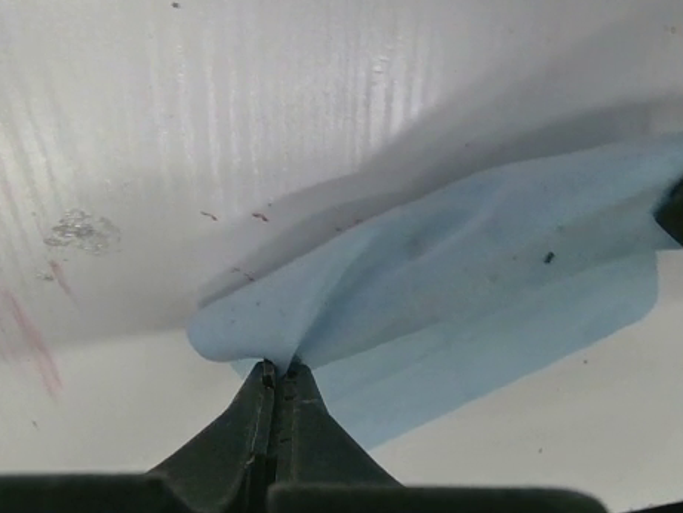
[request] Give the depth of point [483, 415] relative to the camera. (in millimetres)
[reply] I'd estimate 211 mm.
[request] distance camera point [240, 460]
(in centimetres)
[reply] I'd say 8.2 cm.
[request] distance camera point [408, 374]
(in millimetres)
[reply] Point [408, 374] sits about 189 mm away.
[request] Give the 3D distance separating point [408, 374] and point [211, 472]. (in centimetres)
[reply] Around 11.9 cm, point to point.
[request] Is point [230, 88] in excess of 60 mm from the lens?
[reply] Yes.
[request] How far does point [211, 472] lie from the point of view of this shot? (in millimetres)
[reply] Approximately 76 mm.
